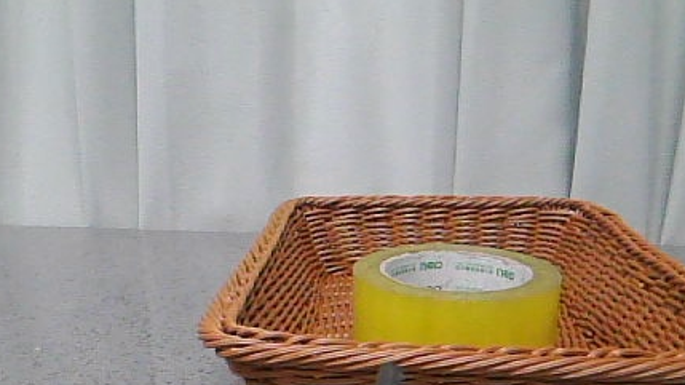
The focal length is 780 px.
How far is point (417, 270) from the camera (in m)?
0.453
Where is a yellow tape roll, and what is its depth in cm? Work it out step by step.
Position in the image: (419, 293)
Edges: (353, 291), (558, 297)
Span in the image = sqrt((558 - 353)**2 + (297 - 291)**2) = 205 px
Actual span ~ 10.4 cm
Distance from the camera = focal length * actual span / span in the image = 780 * 10.4 / 205 = 39.6 cm
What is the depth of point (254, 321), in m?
0.380
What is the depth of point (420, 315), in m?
0.375
